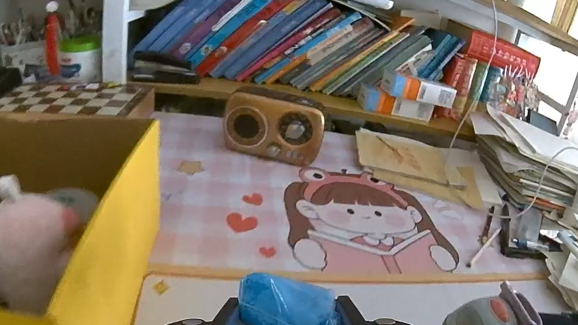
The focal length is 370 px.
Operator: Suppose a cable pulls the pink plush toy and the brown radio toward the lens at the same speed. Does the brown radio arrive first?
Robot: no
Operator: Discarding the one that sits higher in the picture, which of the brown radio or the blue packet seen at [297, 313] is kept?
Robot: the blue packet
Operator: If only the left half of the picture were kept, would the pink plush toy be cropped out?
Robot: no
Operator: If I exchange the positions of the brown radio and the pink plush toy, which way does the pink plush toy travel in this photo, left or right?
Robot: right
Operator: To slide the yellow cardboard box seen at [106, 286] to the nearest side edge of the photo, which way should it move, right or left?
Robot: left
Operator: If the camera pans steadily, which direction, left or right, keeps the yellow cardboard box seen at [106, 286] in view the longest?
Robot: left
